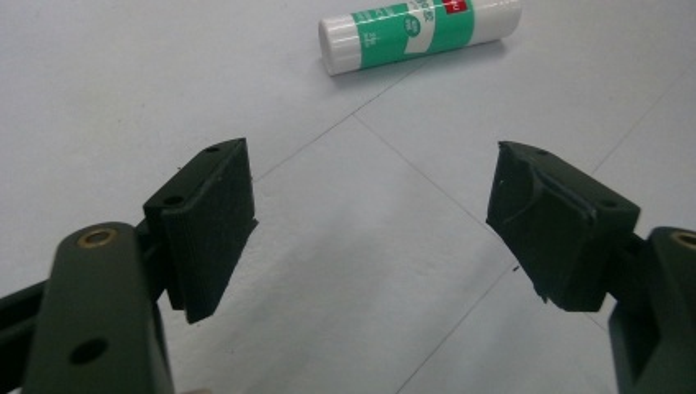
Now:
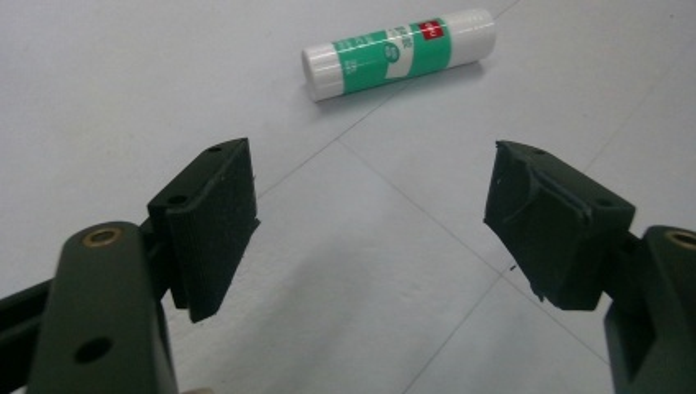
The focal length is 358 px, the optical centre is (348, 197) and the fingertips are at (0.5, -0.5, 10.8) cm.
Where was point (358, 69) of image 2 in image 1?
[377, 42]
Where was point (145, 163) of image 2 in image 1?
[156, 132]
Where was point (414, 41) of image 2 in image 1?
[436, 15]
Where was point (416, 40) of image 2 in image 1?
[437, 13]
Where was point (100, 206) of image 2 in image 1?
[111, 174]
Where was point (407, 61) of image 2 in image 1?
[428, 36]
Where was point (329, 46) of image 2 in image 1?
[348, 17]
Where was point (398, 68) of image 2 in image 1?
[418, 43]
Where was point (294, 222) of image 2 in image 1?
[307, 196]
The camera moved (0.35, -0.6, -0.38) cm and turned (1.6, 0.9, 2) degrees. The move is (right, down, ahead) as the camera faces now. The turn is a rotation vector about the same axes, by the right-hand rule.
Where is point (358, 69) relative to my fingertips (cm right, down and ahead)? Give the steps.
Same point in image 1: (377, 42)
Lens distortion: small
With the camera's turn undone = (377, 42) rotated by (-1.6, -0.9, -2) degrees = (366, 53)
Parallax in y = 53 - 69 = -16 px
Pixels from centre = 53 - 197 = -144 px
Depth = (focal length * move down - pixels from centre * move ahead) / parallax = (358 * (-0.6) - (-144) * (-0.38)) / (-16) = (-214.8 - 54.72) / (-16) = -269.52 / (-16) = 16.8 cm
Right of the camera = (x - centre x) * depth / focal length = (358 - 348) * 16.8 / 358 = 0.5 cm
Down from the camera = (y - centre y) * depth / focal length = (69 - 197) * 16.8 / 358 = -6.0 cm
From the fingertips = (right, down, depth) - fingertips = (0.5, -6.0, 16.8) - (0.5, -0.5, 10.8) = (0.0, -5.5, 6.0) cm
Is that point where the fingertips would close? no
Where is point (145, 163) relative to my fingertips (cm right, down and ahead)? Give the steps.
Same point in image 1: (156, 132)
Lens distortion: small
With the camera's turn undone = (156, 132) rotated by (-1.6, -0.9, -2) degrees = (148, 149)
Parallax in y = 149 - 163 = -14 px
Pixels from centre = 149 - 197 = -48 px
Depth = (focal length * move down - pixels from centre * move ahead) / parallax = (358 * (-0.6) - (-48) * (-0.38)) / (-14) = (-214.8 - 18.24) / (-14) = -233.04 / (-14) = 16.6 cm
Right of the camera = (x - centre x) * depth / focal length = (145 - 348) * 16.6 / 358 = -9.4 cm
Down from the camera = (y - centre y) * depth / focal length = (163 - 197) * 16.6 / 358 = -1.6 cm
From the fingertips = (right, down, depth) - fingertips = (-9.4, -1.6, 16.6) - (0.5, -0.5, 10.8) = (-9.9, -1.1, 5.8) cm
Is that point where the fingertips would close? no
